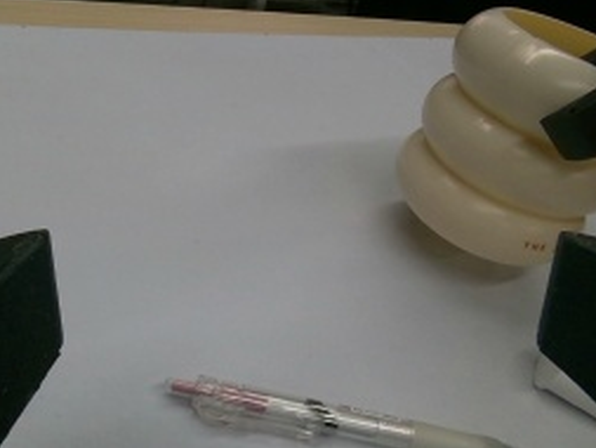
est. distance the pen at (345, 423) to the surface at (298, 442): 1.9 cm
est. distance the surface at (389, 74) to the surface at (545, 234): 27.1 cm
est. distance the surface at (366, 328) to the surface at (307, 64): 27.0 cm
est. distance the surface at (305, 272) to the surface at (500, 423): 11.1 cm
